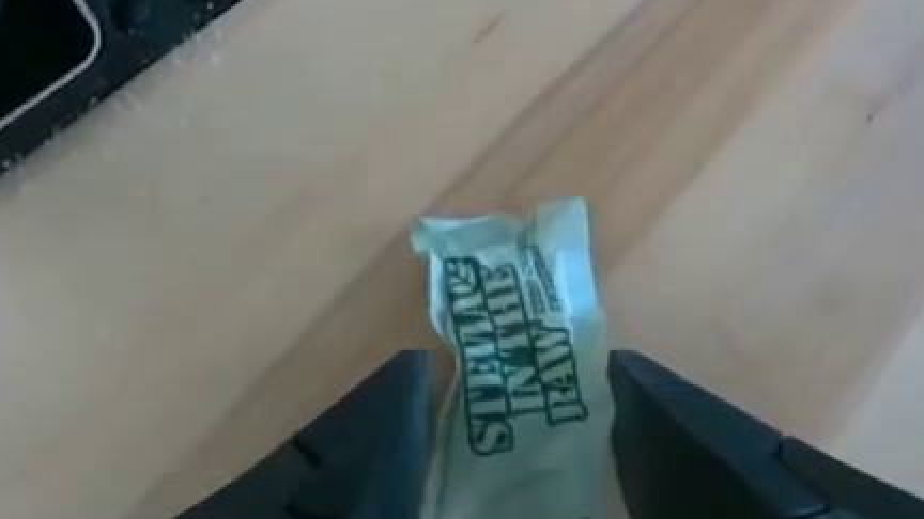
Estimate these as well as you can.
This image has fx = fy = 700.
[INFO] camera depth of the crumpled green-and-white paper Stevia packet: 105 mm
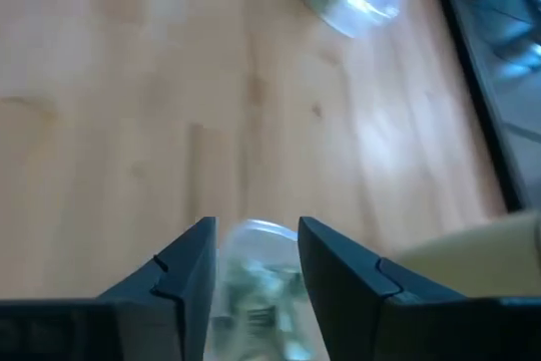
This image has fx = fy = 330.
[INFO] camera depth of the small cup near (260, 276): 208 mm
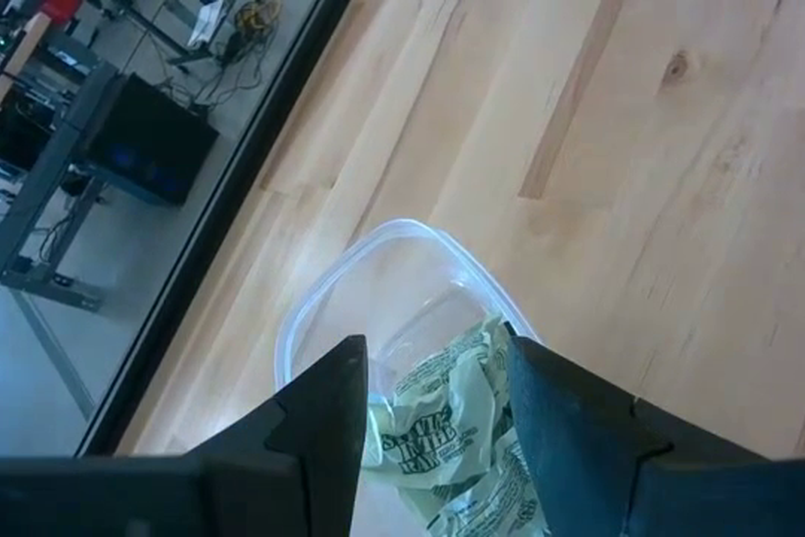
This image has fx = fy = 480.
[INFO] camera depth of the wide bin near (360, 284): 258 mm
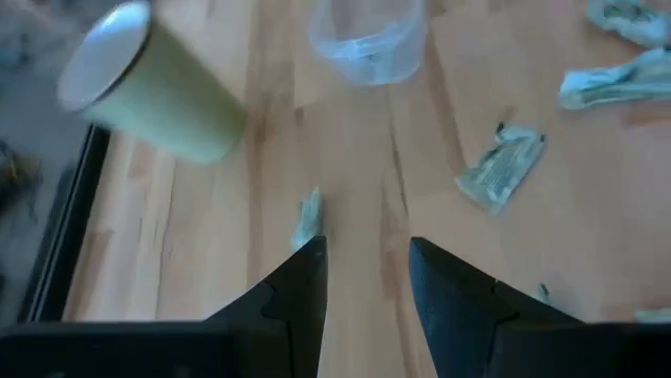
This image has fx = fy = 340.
[INFO] camera depth of the packet near (305, 218): 252 mm
